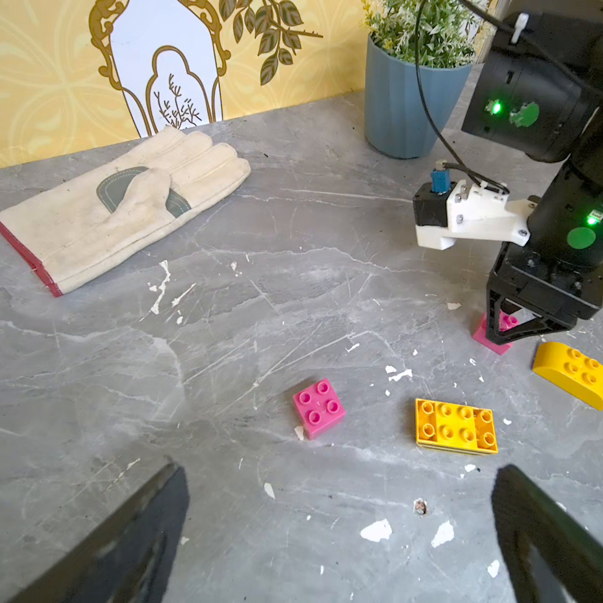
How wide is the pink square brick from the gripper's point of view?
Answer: 31 millimetres
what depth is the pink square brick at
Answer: 261 millimetres
